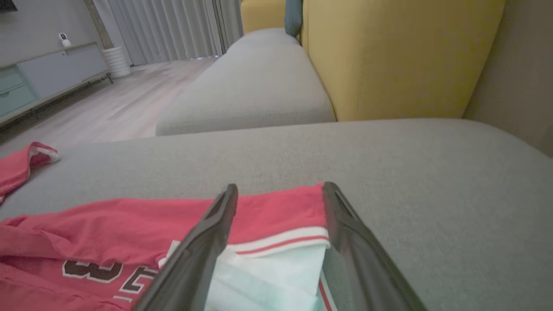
The z-distance from the camera to the garment @ column 108, row 233 is 224 mm.
The z-distance from the camera to the spot at column 411, row 168 is 296 mm.
The z-distance from the camera to the spot at column 92, row 248 is 215 mm.
The z-distance from the camera to the spot at column 166, row 214 is 234 mm.
